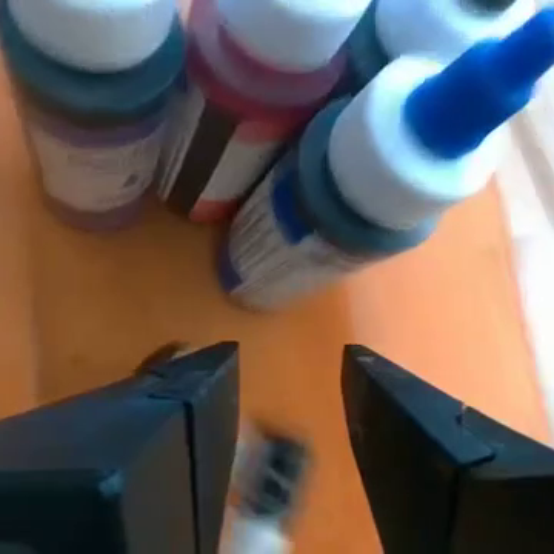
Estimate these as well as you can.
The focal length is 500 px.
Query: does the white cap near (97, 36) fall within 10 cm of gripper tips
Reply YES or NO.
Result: YES
